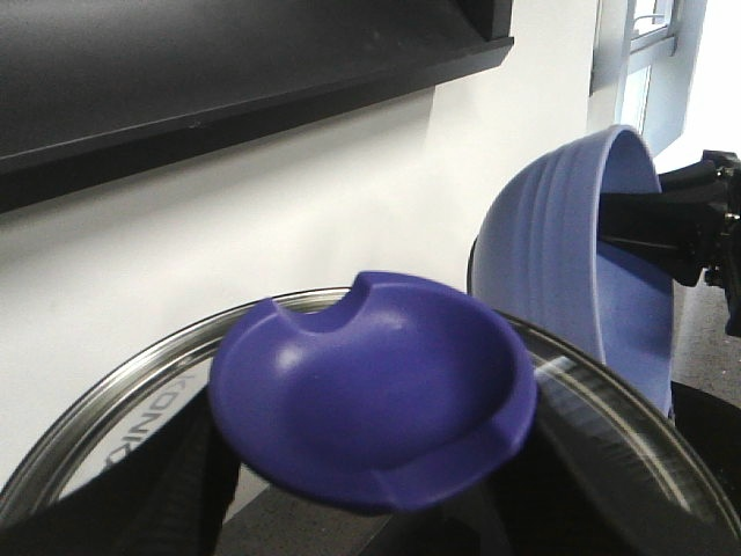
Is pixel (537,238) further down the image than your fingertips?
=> No
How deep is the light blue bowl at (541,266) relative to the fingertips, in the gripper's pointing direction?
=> 13 cm
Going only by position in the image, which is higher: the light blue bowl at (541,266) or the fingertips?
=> The light blue bowl at (541,266)
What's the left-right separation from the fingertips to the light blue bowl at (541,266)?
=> Right by 7 cm
